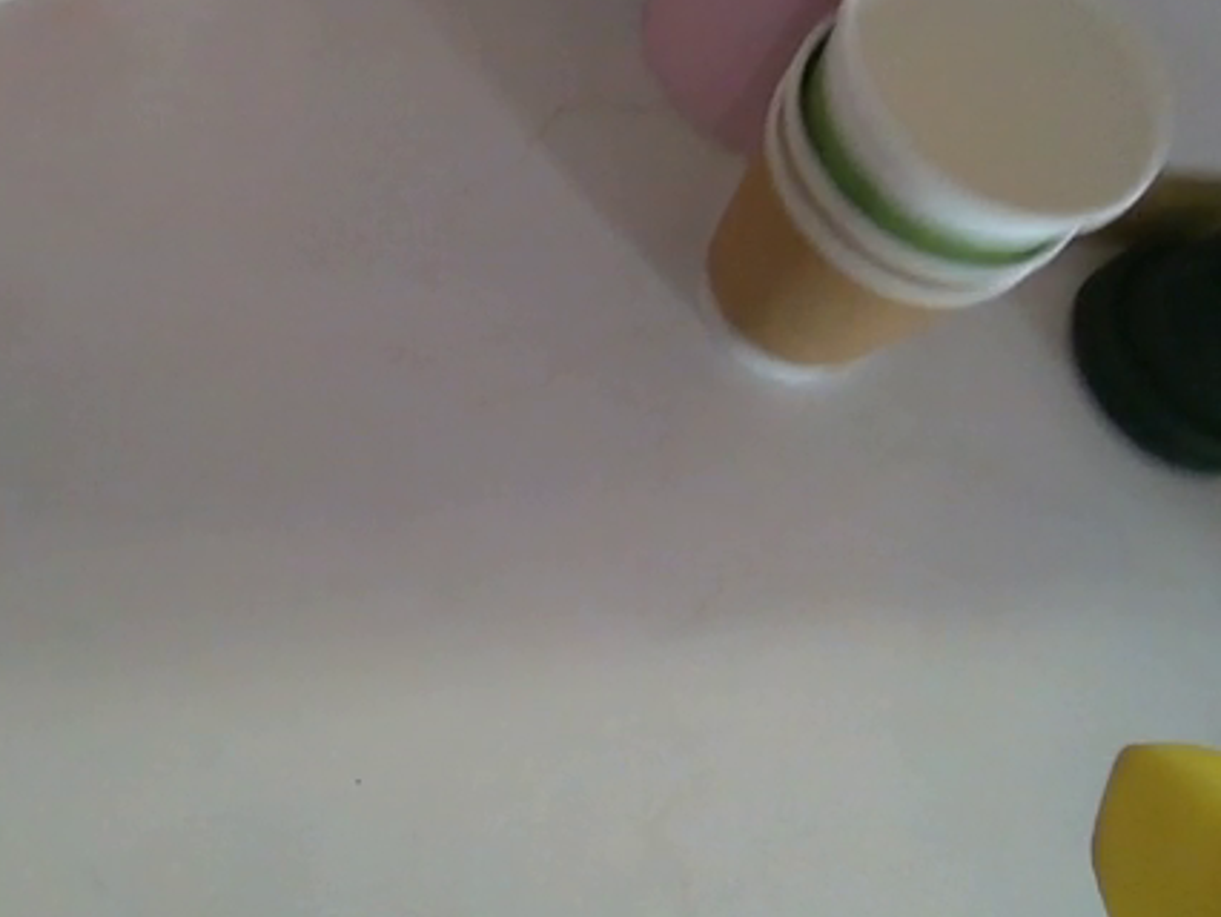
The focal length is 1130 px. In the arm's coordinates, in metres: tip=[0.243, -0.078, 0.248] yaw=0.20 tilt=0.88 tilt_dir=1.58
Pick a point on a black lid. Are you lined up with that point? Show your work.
Black lid: at (1202, 353)
Where the gripper would land, going straight down: (335, 859)
Offset right in the picture ≈ 0.286 m
Offset up in the picture ≈ 0.160 m
Picture right, in the arm's axes = (cos(yaw), sin(yaw)) = (cos(0.20), sin(0.20)) = (0.980, 0.199)
Picture up, in the arm's axes = (-sin(yaw), cos(yaw)) = (-0.199, 0.980)
Move = offset right × picture right + offset up × picture up = 0.286 × (0.980, 0.199) + 0.160 × (-0.199, 0.980) = (0.248, 0.214) m
Target = tip + move = (0.243, -0.078) + (0.248, 0.214) = (0.491, 0.136) m
Distance to move = √(0.248² + 0.214²) = 0.328 m
Lined up (within 0.02 m)? 0.328 ≥ 0.02, so no
